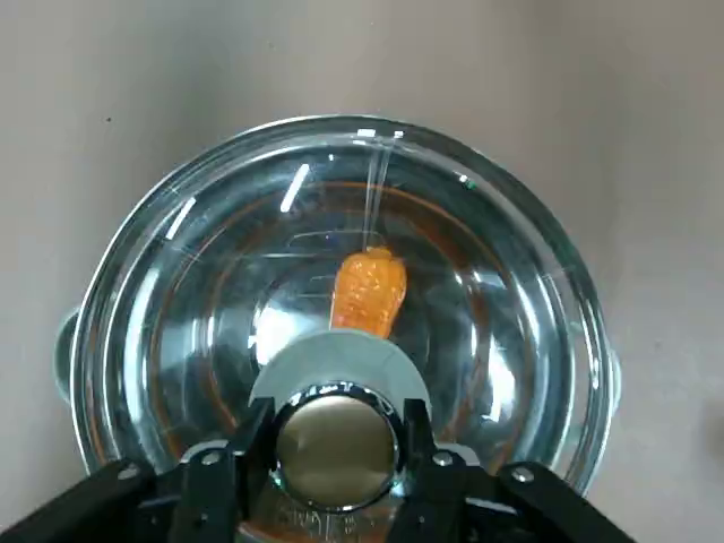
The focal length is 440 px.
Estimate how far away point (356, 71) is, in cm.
35.2
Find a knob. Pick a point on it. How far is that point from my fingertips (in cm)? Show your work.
Where the fingertips would meet: at (340, 420), depth ≈ 15.6 cm
Knob: at (335, 445), depth ≈ 13.6 cm
Ahead = object depth − fingertip depth = 13.6 − 15.6 = -2.0 cm
Right of the fingertips ≈ -0.1 cm
Down from the fingertips ≈ 0.1 cm
Straight-line distance = √(ahead² + right² + down²) = √((-2.0)² + (-0.1)² + 0.1²) = 2.0 cm
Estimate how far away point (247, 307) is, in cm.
28.6
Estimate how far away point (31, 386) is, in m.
0.349
